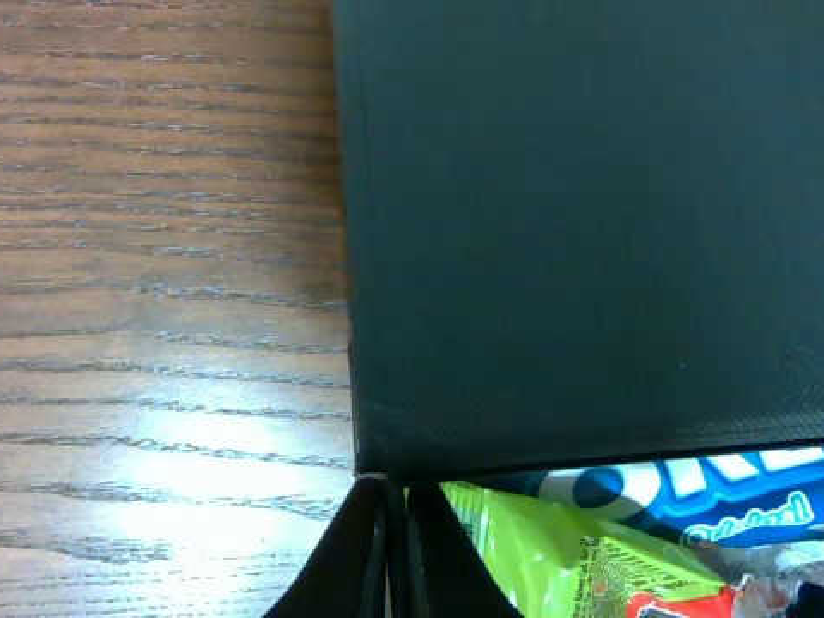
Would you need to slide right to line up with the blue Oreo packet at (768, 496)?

Yes.

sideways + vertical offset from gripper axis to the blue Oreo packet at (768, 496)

Right by 8.8 cm; down by 2.3 cm.

